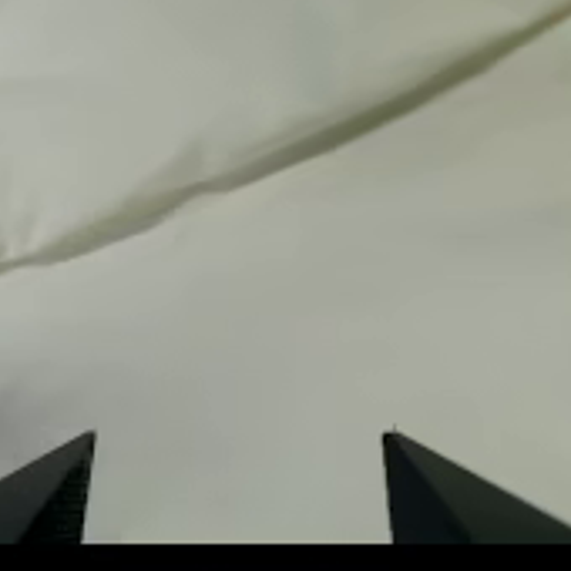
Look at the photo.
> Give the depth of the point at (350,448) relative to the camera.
It's about 32.7 centimeters away.
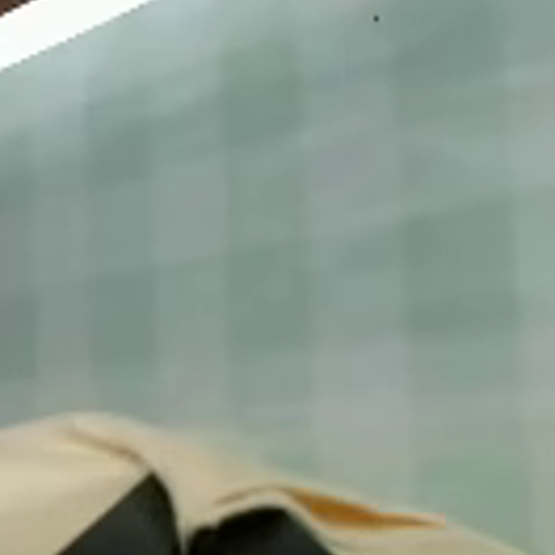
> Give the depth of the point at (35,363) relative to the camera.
It's about 44.7 centimeters away.
